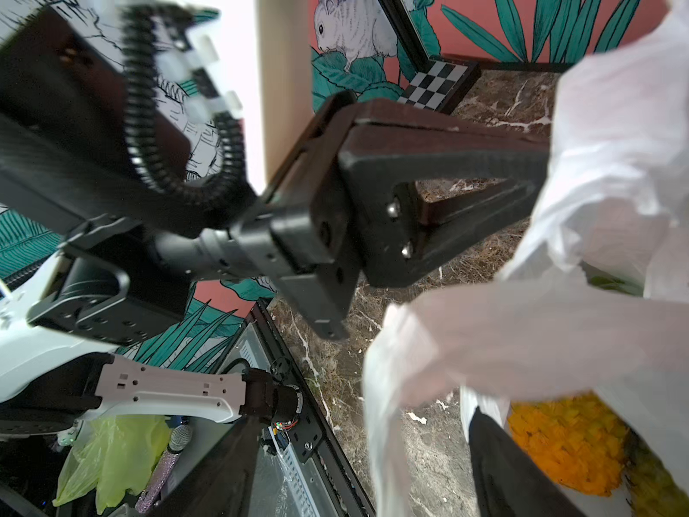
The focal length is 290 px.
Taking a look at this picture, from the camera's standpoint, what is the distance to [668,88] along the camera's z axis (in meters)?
0.053

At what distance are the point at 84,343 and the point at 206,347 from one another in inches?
26.11

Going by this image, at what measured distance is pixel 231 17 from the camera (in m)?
0.080

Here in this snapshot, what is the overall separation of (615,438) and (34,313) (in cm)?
45.6

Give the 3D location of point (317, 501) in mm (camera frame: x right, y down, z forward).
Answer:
(-45, 380, 479)

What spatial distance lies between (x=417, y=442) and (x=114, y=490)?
0.738 metres

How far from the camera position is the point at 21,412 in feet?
0.943

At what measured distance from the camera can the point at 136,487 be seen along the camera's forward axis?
722 mm

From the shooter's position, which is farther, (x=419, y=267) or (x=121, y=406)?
(x=121, y=406)

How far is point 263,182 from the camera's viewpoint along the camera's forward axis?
0.352 feet

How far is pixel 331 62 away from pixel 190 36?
662 millimetres

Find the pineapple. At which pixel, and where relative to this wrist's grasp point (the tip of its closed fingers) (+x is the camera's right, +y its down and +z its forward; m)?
(570, 443), offset (0.204, 0.106, 0.159)

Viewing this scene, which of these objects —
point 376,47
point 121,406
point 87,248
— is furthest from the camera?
point 376,47

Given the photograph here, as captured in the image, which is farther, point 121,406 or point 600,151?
point 121,406

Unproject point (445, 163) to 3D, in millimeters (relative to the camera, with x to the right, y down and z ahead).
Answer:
(33, -29, 95)

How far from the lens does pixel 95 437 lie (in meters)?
0.687

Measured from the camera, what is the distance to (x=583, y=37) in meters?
0.454

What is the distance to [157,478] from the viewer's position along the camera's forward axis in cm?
76.2
